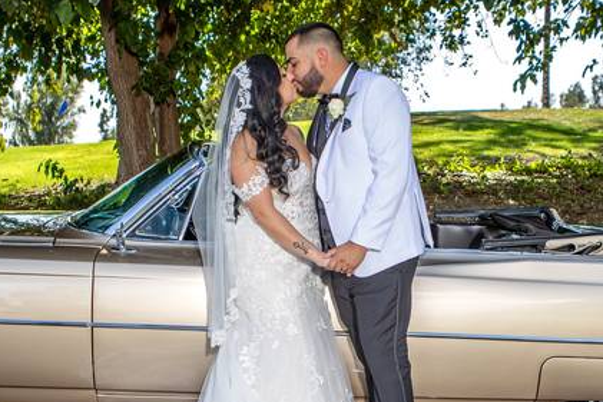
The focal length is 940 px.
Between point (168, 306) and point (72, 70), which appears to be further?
point (72, 70)

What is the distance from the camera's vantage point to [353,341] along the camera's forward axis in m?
4.21

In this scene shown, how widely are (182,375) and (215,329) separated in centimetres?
47

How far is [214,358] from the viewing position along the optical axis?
4236 millimetres

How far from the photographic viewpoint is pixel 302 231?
397 centimetres

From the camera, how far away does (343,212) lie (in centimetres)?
387

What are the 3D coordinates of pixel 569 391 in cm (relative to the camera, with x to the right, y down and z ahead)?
(126, 89, 430)

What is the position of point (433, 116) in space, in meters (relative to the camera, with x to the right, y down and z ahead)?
(3.74, -2.37, 26.73)

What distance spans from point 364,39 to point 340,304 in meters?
7.93

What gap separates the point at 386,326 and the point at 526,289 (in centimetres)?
76

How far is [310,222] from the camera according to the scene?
3.99m

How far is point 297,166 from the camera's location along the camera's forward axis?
12.9ft

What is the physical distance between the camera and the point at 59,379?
4.45m

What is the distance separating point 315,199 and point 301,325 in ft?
1.79

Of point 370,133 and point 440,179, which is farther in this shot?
point 440,179

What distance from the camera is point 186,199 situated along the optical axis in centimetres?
463

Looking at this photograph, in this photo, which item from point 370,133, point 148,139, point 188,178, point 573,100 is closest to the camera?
point 370,133

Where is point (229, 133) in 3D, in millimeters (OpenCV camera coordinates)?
(-296, -276, 3945)

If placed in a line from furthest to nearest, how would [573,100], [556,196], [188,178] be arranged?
[573,100] → [556,196] → [188,178]

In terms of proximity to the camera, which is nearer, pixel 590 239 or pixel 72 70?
pixel 590 239

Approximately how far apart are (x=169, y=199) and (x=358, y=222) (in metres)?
1.19

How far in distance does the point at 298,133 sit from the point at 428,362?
1.23 meters

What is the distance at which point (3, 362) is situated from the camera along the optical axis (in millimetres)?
4458
